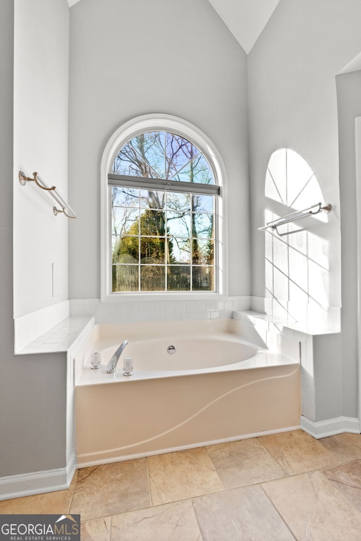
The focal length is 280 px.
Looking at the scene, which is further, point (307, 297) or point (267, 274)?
point (267, 274)

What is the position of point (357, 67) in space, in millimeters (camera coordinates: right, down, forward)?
(1084, -1239, 1699)

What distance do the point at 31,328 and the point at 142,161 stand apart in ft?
6.25

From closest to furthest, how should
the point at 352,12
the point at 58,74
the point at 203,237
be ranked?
the point at 352,12
the point at 58,74
the point at 203,237

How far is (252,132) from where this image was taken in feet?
9.06

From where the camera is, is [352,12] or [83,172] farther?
[83,172]

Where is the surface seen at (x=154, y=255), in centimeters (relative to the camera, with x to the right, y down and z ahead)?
(-25, -14, 269)

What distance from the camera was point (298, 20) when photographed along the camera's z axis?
2092mm

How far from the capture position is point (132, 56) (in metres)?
2.52

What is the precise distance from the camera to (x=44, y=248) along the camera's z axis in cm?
170

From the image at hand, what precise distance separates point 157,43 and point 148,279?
2.20 meters

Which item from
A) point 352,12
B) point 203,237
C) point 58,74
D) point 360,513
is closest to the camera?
point 360,513

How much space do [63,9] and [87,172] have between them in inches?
49.4

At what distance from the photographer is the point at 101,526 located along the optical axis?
106 centimetres

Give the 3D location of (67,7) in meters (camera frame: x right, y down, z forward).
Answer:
(-0.95, -2.21, 2.34)

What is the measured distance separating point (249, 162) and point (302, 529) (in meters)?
2.73

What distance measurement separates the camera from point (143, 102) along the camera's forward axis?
2.54 metres

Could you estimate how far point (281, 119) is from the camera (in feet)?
7.57

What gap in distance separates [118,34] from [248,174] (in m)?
1.73

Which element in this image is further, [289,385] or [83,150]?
[83,150]

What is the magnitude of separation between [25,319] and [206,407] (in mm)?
1071

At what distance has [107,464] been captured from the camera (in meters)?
1.42

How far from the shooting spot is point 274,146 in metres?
2.41
